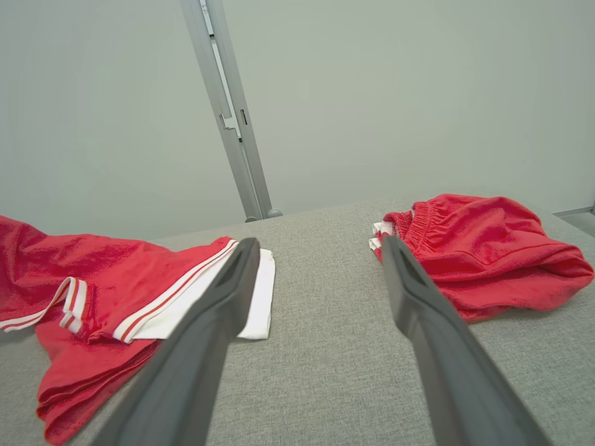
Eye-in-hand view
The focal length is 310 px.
what is distance of pixel (566, 28) to the camera
Answer in cm. Use a full sentence.
Answer: The estimated depth of pixel (566, 28) from the camera is 64.7 centimeters.
What is the distance between the camera and pixel (454, 143), in cm? Use a full sentence.
Answer: Pixel (454, 143) sits 76.4 centimeters from the camera.
Is pixel (546, 330) nearer the camera than pixel (424, 130) is? True or false?
Answer: True.
what is distance of pixel (59, 316) to the camera
Answer in cm. Use a full sentence.
Answer: In camera coordinates, pixel (59, 316) has a depth of 32.4 centimeters.
how far away is pixel (126, 139) from the camera in this shot
Answer in cm. Use a full sentence.
Answer: The distance from the camera to pixel (126, 139) is 71.4 centimeters.
Let me know the depth of pixel (349, 218). Answer in cm. Use a full sentence.
Answer: The distance from the camera to pixel (349, 218) is 43.5 centimeters.
Quick check: how far is pixel (454, 143) from pixel (424, 130), in cm? Use a full sentence.
Answer: From pixel (454, 143) to pixel (424, 130) it is 9.1 centimeters.
